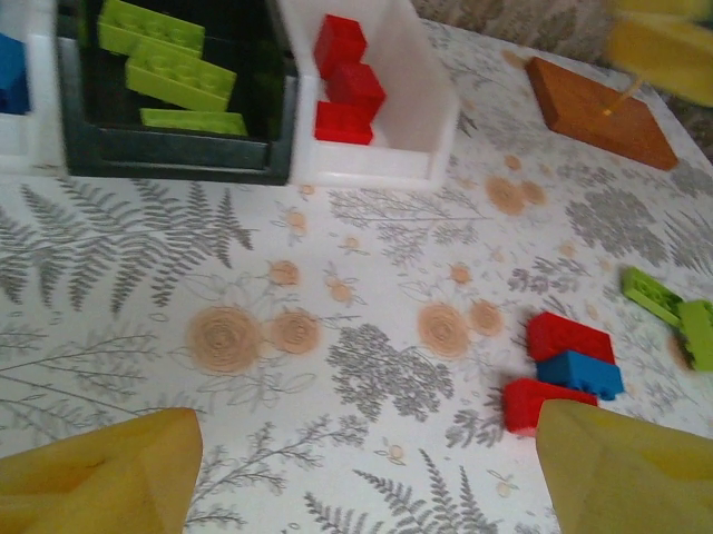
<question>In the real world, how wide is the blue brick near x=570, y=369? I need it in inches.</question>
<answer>1.0 in</answer>
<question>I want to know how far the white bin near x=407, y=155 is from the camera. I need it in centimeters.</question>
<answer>31.0 cm</answer>
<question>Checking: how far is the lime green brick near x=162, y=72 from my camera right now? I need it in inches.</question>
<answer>11.2 in</answer>
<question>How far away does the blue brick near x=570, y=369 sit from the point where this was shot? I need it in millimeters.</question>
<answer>289 mm</answer>
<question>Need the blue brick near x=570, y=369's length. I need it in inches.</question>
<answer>2.2 in</answer>
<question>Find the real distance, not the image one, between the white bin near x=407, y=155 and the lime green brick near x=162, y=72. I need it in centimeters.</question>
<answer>17.3 cm</answer>
